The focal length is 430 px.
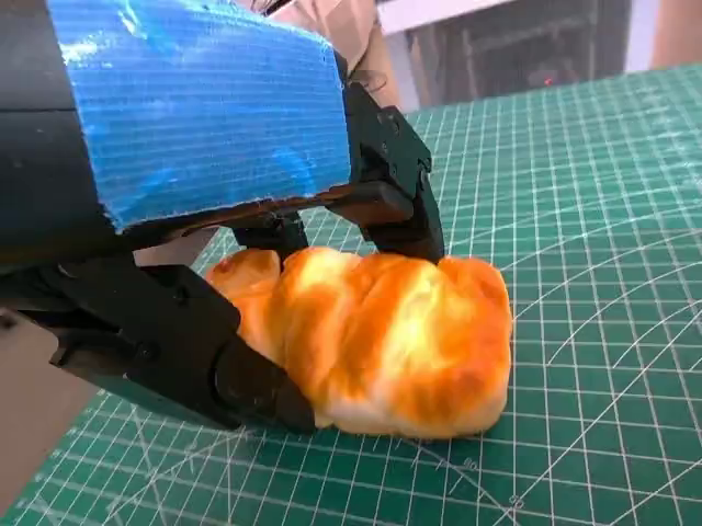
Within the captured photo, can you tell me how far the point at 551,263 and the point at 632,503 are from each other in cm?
9.6

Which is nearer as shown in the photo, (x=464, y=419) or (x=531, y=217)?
(x=464, y=419)

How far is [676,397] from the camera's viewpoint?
0.13 meters

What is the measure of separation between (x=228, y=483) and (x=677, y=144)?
260 mm

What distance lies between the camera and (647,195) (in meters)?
0.20

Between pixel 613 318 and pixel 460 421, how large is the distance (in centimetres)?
7.7

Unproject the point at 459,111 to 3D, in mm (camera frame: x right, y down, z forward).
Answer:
(82, -116, 322)

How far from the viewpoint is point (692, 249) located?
0.547ft

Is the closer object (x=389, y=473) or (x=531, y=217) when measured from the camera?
(x=389, y=473)

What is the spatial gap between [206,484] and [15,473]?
0.10 m

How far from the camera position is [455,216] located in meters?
0.23

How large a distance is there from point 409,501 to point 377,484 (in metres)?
0.01

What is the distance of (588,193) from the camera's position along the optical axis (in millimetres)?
209

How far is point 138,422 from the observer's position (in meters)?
0.18

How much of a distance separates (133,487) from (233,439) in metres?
0.04

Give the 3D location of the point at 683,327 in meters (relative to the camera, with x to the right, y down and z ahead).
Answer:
(0.113, 0.021, 0.144)

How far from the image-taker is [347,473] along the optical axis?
5.50 inches

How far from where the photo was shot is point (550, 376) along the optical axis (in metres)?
0.14

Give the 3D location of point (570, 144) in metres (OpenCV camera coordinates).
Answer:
(0.127, -0.070, 0.246)

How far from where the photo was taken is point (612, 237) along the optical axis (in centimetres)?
18.3

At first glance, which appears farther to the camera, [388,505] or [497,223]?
[497,223]
